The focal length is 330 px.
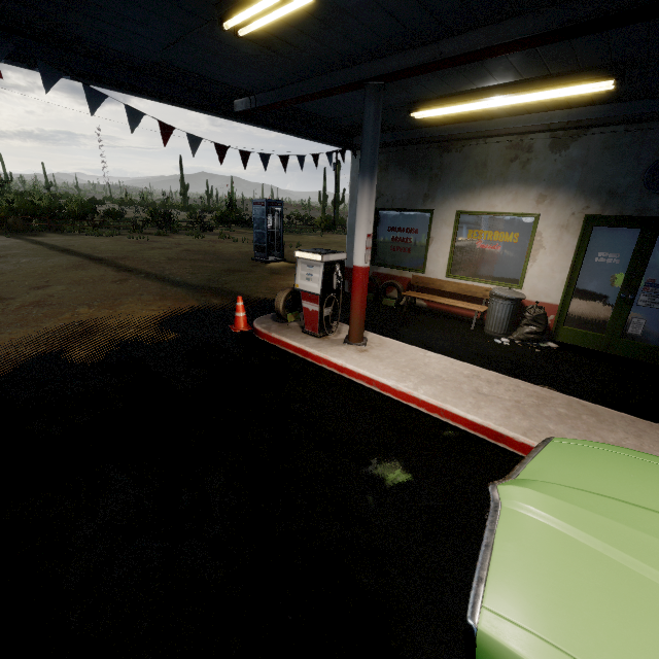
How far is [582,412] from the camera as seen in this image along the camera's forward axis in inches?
161

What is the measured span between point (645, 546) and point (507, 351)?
519 cm

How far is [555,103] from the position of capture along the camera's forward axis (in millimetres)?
5656

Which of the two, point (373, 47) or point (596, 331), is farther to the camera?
point (596, 331)

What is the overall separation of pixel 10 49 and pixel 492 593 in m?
7.05

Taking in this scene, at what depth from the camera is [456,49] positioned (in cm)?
366

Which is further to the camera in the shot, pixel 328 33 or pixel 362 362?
pixel 362 362

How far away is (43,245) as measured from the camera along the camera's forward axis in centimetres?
1542

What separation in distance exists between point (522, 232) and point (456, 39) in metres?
4.48

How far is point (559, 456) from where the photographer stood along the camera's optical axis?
2312mm

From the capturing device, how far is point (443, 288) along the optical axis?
8.22 metres

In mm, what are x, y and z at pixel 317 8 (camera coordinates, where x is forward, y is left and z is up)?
(3289, 118, 3202)

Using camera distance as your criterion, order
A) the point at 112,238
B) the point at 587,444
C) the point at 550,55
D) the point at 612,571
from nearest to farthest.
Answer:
the point at 612,571 < the point at 587,444 < the point at 550,55 < the point at 112,238

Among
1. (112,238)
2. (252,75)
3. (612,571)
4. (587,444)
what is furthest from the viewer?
(112,238)

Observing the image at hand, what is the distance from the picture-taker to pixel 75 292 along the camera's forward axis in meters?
8.84

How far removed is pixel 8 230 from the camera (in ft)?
63.4

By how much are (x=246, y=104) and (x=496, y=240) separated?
5.85 m

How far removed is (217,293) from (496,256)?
288 inches

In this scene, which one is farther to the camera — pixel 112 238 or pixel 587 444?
pixel 112 238

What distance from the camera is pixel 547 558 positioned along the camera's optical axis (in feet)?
5.19

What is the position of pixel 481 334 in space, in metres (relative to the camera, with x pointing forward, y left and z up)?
(7.25, -3.34, -0.10)

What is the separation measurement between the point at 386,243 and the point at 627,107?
17.1ft

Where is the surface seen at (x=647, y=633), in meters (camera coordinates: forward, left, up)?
(1.26, -1.22, -1.17)
